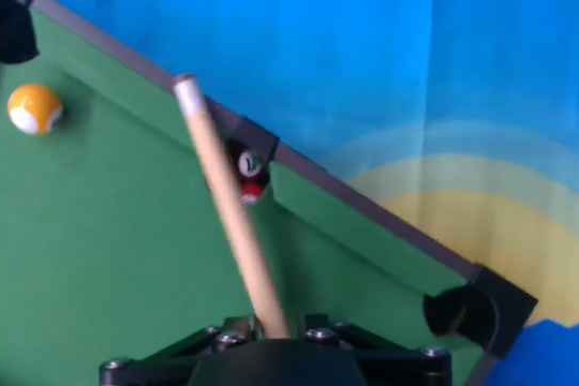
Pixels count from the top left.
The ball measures 25mm across.
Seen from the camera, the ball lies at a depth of 247mm.
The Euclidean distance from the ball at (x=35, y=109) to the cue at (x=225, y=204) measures 112mm.
